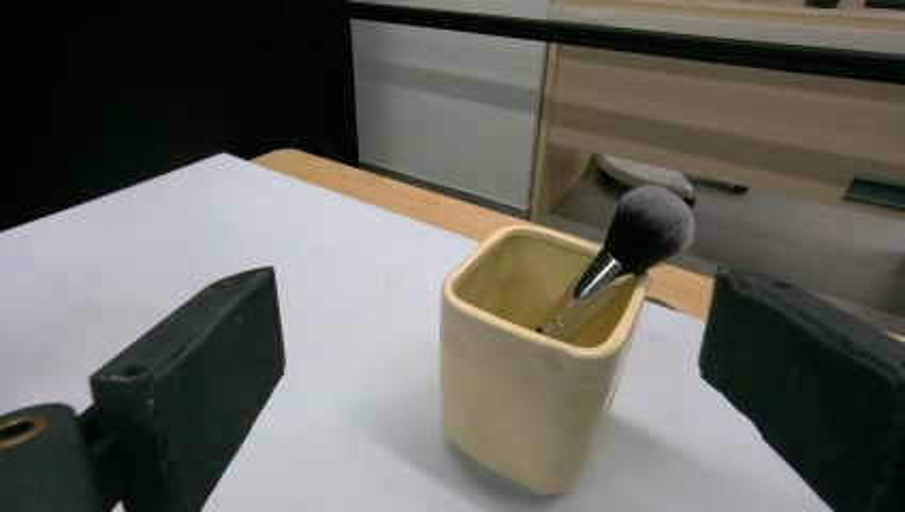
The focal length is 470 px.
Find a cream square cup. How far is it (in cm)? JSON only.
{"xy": [530, 385], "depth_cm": 19.4}
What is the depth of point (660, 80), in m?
1.226
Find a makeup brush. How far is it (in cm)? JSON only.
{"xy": [652, 227], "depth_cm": 20.3}
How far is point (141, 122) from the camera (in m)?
1.291
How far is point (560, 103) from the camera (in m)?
1.418
